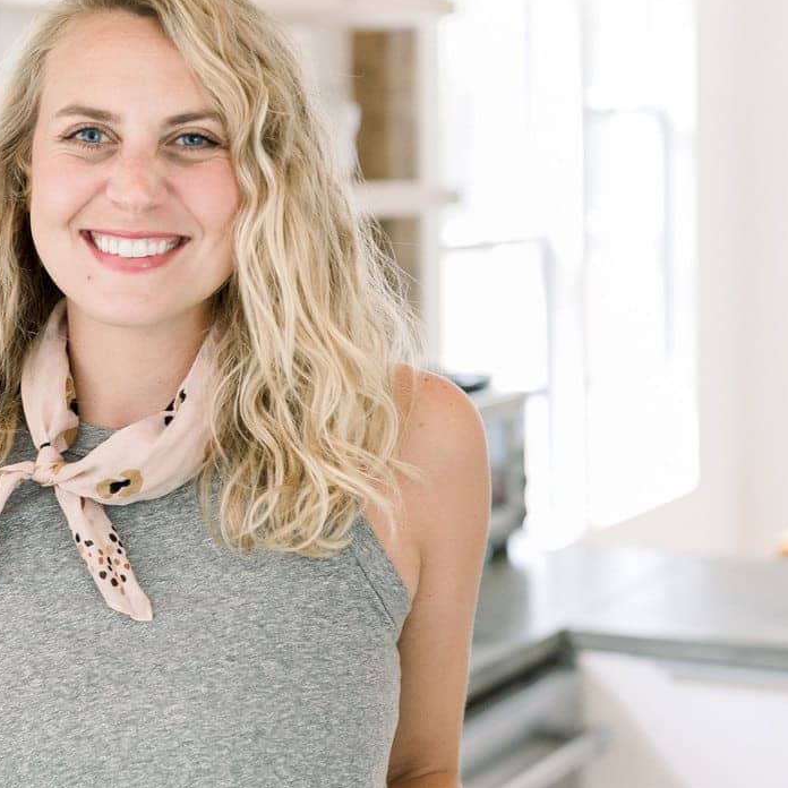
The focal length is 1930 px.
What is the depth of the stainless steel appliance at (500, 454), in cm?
343.9
